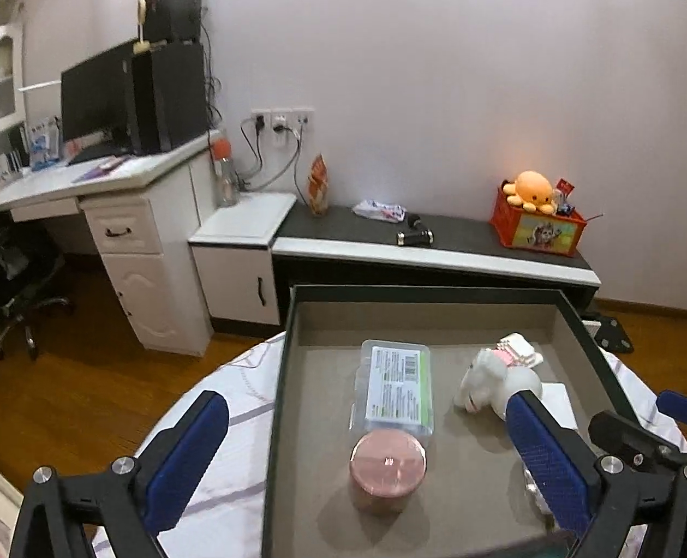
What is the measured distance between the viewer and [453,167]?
47.59 inches

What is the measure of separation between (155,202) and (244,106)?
0.555 metres

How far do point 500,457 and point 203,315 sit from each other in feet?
3.978

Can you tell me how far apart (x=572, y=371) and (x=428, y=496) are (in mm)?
196

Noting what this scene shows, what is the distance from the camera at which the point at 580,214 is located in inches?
47.74

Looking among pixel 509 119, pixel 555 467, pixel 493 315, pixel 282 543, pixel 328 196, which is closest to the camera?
pixel 555 467

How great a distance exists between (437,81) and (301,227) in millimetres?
732

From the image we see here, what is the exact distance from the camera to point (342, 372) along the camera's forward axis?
0.970 feet

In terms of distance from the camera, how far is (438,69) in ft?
3.280

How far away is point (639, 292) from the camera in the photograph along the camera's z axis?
1.366m

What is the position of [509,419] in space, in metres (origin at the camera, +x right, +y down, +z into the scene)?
(0.055, 0.047, 0.096)

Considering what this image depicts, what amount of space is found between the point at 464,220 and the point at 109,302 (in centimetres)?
175.2

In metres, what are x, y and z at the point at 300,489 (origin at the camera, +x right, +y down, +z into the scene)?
(-0.033, 0.149, 0.205)

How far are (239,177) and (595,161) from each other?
1512 mm

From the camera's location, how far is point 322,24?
946 millimetres

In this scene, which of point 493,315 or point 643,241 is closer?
point 493,315

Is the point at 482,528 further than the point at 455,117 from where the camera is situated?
No

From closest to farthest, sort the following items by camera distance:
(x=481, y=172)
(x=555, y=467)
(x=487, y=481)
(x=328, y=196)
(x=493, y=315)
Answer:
1. (x=555, y=467)
2. (x=487, y=481)
3. (x=493, y=315)
4. (x=481, y=172)
5. (x=328, y=196)

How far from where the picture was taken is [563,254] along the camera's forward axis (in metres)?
1.108

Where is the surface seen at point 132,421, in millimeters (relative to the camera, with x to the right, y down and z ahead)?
(-769, 496, 954)

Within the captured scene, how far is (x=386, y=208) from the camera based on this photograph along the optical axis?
4.187ft

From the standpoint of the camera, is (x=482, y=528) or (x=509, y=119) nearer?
(x=482, y=528)

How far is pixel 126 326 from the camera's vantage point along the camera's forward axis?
52.19 inches
